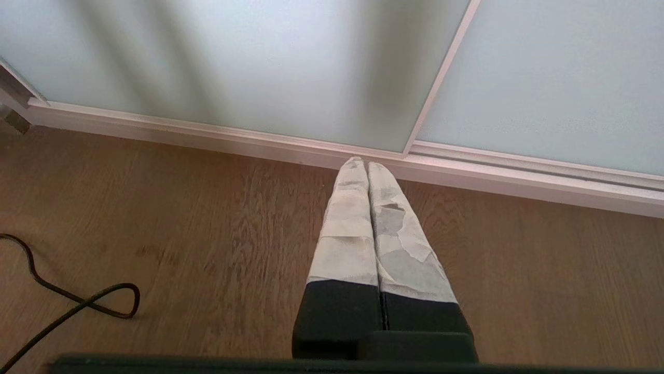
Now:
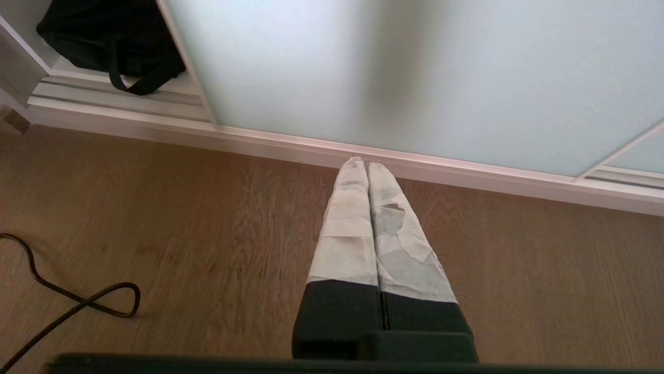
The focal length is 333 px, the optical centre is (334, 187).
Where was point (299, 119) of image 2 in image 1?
[298, 120]
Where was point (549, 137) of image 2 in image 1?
[547, 138]
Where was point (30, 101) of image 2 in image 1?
[30, 101]
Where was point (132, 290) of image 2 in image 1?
[131, 290]
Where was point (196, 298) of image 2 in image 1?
[195, 299]
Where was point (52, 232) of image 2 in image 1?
[52, 233]
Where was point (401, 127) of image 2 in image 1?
[400, 128]
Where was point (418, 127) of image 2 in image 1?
[417, 128]
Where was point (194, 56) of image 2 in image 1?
[194, 56]
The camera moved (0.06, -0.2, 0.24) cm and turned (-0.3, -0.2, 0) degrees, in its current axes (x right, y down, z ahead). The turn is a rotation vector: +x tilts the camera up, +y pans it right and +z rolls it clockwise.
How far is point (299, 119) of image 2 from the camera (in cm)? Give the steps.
In image 1: (298, 120)
Lens distortion: small
With the camera's turn undone = (298, 120) rotated by (0.3, 0.2, 0) degrees = (299, 118)
Disparity in y = 118 − 119 = -1 px, too small to triangulate
Depth ≈ 66.6 cm
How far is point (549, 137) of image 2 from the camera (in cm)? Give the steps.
In image 1: (547, 138)
Lens distortion: small
With the camera's turn undone = (547, 138) rotated by (0.3, 0.2, 0) degrees = (549, 136)
Disparity in y = 136 − 137 = -1 px, too small to triangulate
Depth ≈ 61.3 cm
